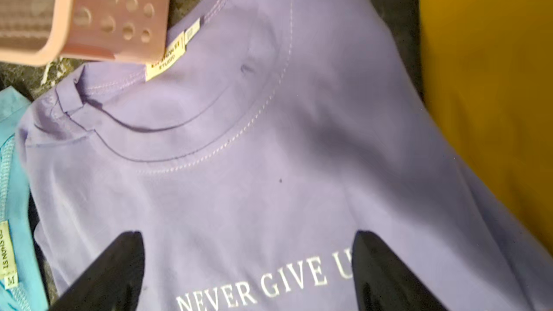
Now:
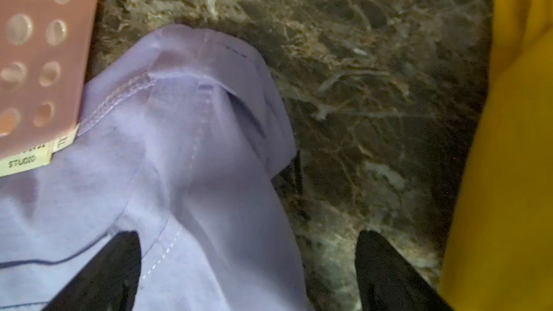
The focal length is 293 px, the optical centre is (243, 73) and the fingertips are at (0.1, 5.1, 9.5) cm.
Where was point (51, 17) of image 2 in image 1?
out of view
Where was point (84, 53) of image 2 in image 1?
[166, 7]
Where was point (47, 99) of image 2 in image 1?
[147, 27]
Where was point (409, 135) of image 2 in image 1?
out of view
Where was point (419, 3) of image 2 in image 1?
out of view
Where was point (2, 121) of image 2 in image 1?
[127, 29]
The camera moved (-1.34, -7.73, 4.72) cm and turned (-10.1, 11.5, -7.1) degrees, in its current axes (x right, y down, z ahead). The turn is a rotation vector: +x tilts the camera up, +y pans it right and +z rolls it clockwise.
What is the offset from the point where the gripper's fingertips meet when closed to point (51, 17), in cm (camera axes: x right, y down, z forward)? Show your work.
In image 1: out of view, so can't triangulate
Depth by eye ≈ 10.8 cm
Right of the camera = (x - centre x) · depth / focal length = (51 - 243) · 10.8 / 293 = -7.1 cm
Down from the camera = (y - centre y) · depth / focal length = (17 - 73) · 10.8 / 293 = -2.1 cm
Offset = (right, down, depth) - fingertips = (-7.1, -2.1, 10.8) - (0.1, 5.1, 9.5) = (-7.2, -7.2, 1.3) cm
Between the fingers? no
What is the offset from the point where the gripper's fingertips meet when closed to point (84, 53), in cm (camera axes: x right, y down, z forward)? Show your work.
In image 1: (166, 7)
Lens distortion: small
Without the rotation = (166, 7) rotated by (10.1, -11.5, 7.1) degrees = (105, -72)
Disparity in y = -72 - 53 = -125 px
Pixels from centre = -72 - 73 = -145 px
Depth = (focal length · move down - pixels from centre · move ahead) / disparity = (293 · (-7.73) - (-145) · 4.72) / (-125) = (-2264.89 - (-684.4)) / (-125) = -1580.49 / (-125) = 12.6 cm
Right of the camera = (x - centre x) · depth / focal length = (84 - 243) · 12.6 / 293 = -6.8 cm
Down from the camera = (y - centre y) · depth / focal length = (53 - 73) · 12.6 / 293 = -0.9 cm
Offset = (right, down, depth) - fingertips = (-6.8, -0.9, 12.6) - (0.1, 5.1, 9.5) = (-6.9, -6.0, 3.1) cm
Between the fingers? no
